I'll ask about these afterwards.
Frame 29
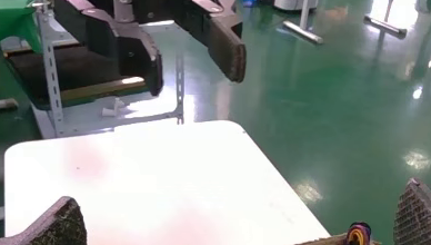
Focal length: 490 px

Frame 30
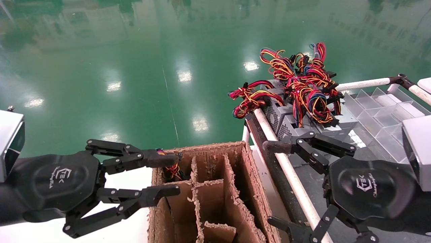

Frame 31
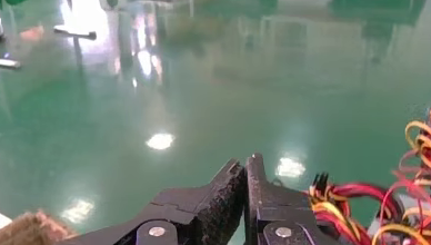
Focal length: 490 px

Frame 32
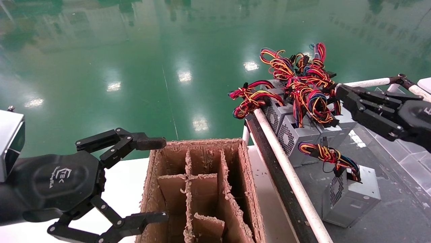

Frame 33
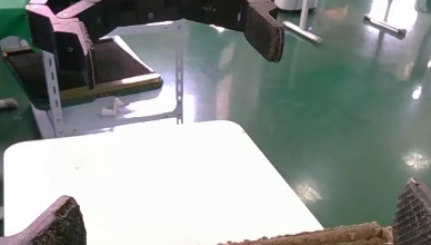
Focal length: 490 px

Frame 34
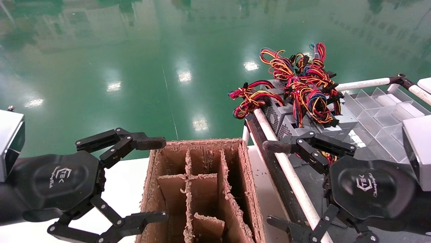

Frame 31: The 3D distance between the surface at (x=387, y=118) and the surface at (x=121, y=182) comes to 163 centimetres.
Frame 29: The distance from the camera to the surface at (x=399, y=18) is 483 centimetres.
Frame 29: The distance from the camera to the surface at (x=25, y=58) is 216 centimetres.
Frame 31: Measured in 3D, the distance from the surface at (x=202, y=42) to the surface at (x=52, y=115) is 160 centimetres.
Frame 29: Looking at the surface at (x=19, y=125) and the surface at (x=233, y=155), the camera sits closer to the surface at (x=233, y=155).
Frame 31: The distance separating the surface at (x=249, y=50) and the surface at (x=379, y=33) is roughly 120 centimetres.
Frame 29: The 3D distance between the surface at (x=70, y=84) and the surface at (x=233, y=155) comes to 101 centimetres.
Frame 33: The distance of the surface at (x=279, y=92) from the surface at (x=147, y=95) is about 137 centimetres.
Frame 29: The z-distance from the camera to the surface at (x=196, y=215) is 97 centimetres.
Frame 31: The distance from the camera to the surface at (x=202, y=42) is 428 centimetres.
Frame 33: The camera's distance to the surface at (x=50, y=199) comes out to 98 centimetres.
